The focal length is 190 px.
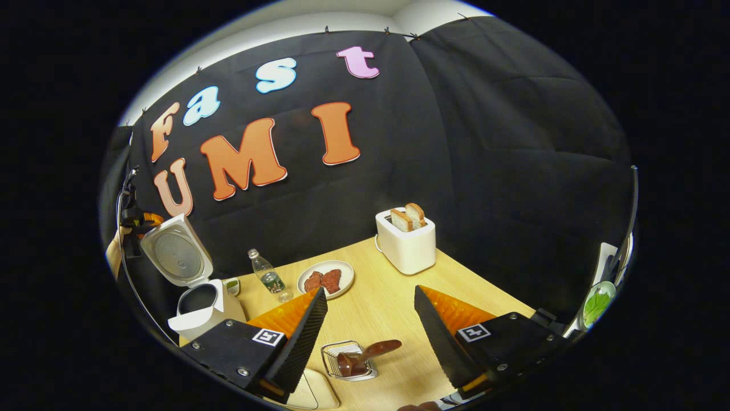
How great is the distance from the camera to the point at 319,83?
55.1 centimetres

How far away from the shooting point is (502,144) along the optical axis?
0.56 m

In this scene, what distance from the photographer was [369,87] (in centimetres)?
61.2

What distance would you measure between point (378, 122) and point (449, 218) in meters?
0.66

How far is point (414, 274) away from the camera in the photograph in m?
0.50

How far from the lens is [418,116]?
713 mm

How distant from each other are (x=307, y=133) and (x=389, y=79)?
46.9cm

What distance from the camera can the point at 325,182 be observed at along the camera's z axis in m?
0.69

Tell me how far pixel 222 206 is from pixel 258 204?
0.568ft

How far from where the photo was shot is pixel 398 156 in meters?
0.74

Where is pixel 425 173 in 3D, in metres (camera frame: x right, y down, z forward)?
(0.271, -0.188, 0.806)

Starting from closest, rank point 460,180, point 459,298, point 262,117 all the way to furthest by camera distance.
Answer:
point 459,298, point 262,117, point 460,180

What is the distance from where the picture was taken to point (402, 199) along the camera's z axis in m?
0.81

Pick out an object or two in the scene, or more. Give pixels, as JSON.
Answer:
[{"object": "rice cooker", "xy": [201, 302]}, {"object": "wire chopstick holder", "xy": [332, 363]}]

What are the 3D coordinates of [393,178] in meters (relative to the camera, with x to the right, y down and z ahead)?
(0.111, -0.151, 0.768)

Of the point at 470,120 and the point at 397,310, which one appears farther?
the point at 470,120

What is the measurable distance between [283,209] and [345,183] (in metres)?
0.28

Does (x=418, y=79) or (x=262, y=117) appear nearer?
(x=262, y=117)
